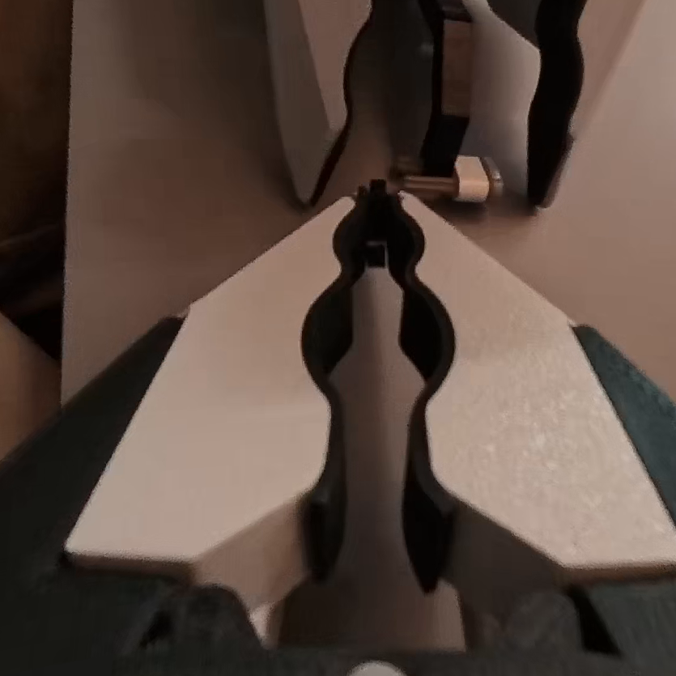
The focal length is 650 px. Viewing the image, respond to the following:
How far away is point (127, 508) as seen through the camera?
73 millimetres

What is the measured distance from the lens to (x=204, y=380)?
8.7 cm

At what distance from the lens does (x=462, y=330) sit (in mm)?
93

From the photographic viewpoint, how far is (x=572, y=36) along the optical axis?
0.143 metres

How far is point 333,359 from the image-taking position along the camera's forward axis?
106 millimetres

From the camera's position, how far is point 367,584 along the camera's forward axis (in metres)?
0.149

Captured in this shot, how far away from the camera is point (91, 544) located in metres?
0.070

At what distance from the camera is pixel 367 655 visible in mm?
57

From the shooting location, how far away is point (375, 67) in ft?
0.586
